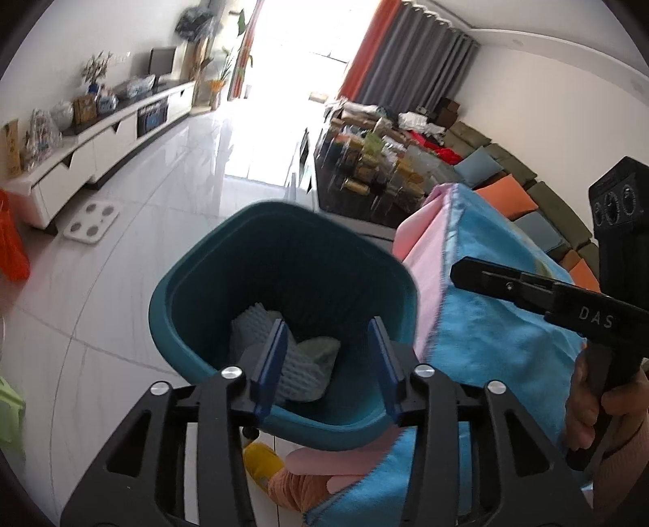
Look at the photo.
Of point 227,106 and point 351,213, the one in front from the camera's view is point 351,213.
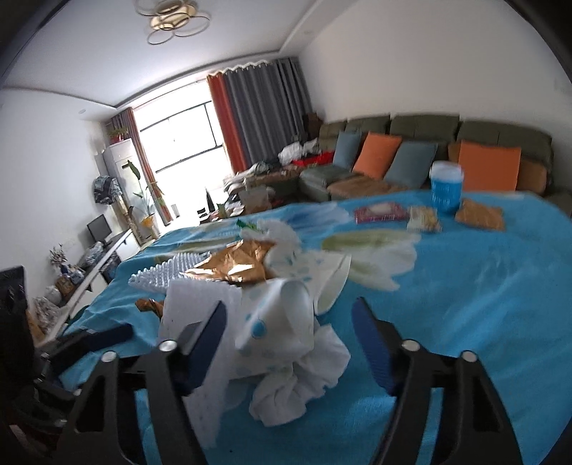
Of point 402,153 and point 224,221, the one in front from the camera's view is point 224,221.
